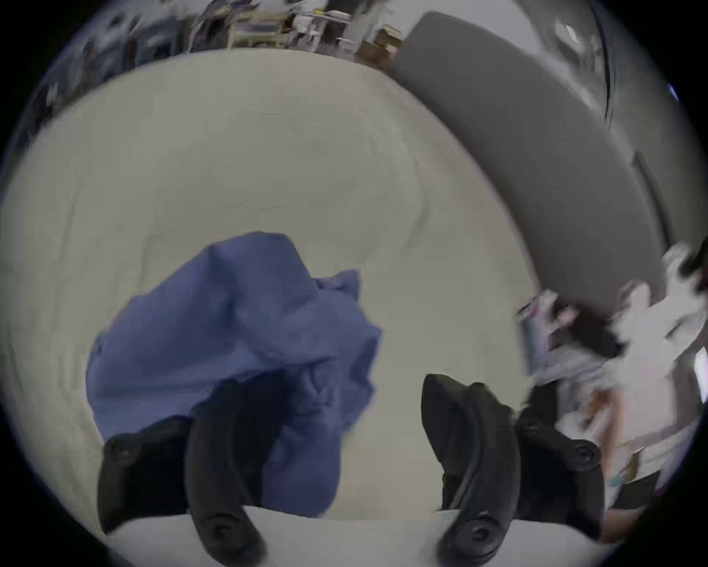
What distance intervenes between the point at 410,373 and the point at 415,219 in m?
0.223

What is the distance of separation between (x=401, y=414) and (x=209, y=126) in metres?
0.457

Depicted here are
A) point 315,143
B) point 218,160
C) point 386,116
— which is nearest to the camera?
point 218,160

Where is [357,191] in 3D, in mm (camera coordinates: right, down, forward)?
(4, -127, 269)

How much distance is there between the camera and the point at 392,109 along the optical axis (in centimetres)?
46.0

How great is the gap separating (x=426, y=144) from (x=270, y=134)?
1.336ft

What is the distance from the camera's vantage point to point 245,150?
212mm

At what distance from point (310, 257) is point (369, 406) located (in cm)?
16.0

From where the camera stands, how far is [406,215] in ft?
0.987

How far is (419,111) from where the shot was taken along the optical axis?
581mm

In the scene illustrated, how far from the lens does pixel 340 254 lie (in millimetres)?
225

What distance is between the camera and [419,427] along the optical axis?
0.205 m

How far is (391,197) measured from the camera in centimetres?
29.7

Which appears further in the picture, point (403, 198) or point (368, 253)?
point (403, 198)

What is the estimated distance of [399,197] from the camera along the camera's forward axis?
1.009 feet

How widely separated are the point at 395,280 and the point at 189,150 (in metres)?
0.316

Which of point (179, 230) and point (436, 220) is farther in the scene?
point (436, 220)

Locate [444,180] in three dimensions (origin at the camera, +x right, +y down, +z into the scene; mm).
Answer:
(205, -238, 414)

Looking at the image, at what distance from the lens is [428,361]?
0.236m

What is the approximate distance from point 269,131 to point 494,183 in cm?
68.9

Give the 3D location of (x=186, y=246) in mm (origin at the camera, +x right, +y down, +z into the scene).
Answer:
(-155, -35, 152)

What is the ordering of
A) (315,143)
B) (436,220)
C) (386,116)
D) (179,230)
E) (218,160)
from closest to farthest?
(179,230) → (218,160) → (315,143) → (436,220) → (386,116)

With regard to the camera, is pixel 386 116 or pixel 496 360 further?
pixel 386 116
